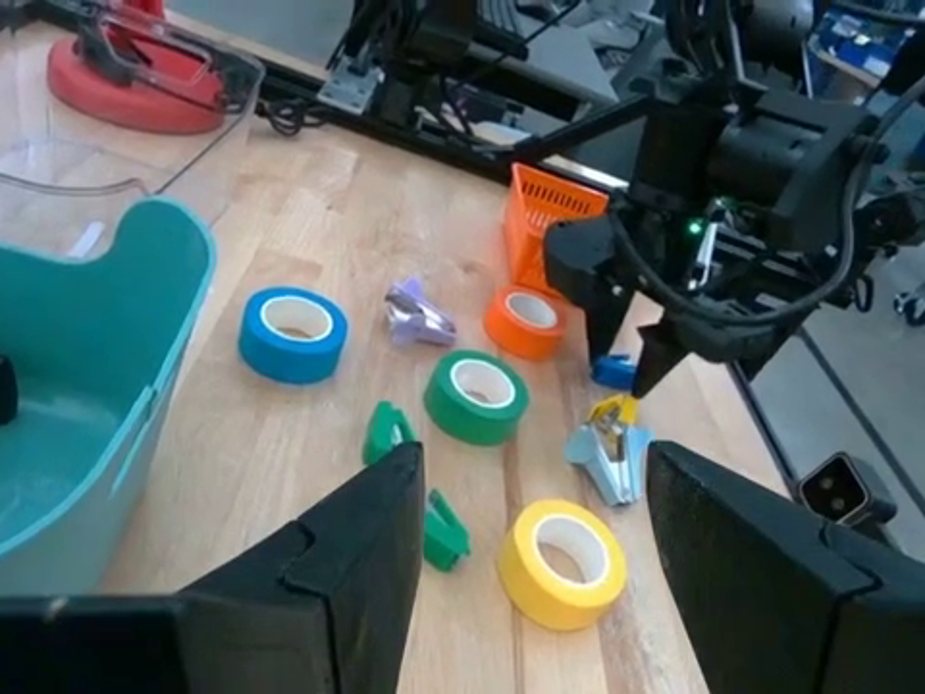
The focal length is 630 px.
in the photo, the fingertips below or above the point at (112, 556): Above.
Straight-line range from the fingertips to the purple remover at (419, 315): 32.9 cm.
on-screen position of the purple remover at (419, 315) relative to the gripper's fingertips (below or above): Above.
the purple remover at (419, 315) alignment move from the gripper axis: Left by 5.0 cm and down by 6.7 cm.
